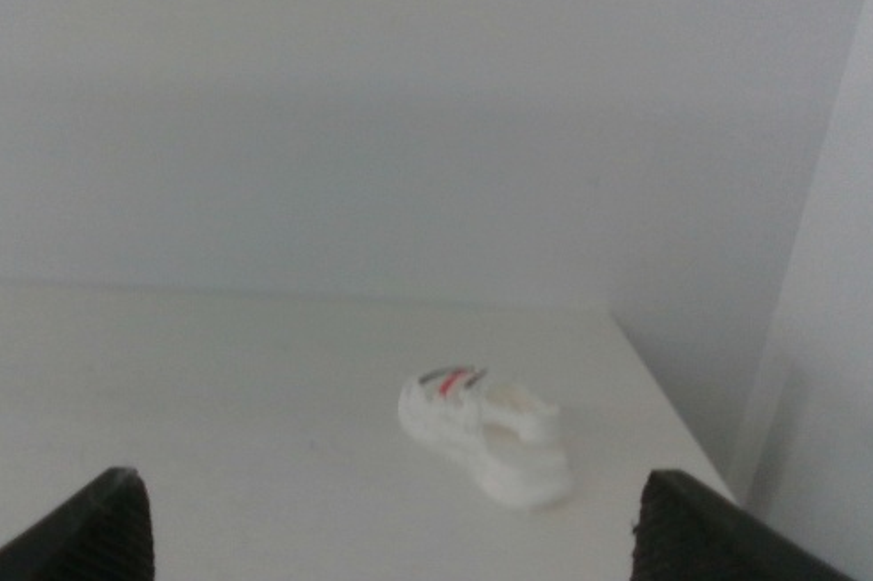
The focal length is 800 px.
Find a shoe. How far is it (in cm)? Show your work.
Location: (486, 434)
Endpoints: (408, 382), (573, 483)
Span in pixels = √((573 - 408)² + (483 - 382)²) = 193 px
Actual span ≈ 10.7 cm
Distance = focal length × actual span / span in pixels = 800 × 10.7 / 193 = 44.4 cm
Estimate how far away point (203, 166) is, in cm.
61.7
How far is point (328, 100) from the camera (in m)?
0.596
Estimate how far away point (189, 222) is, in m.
0.636
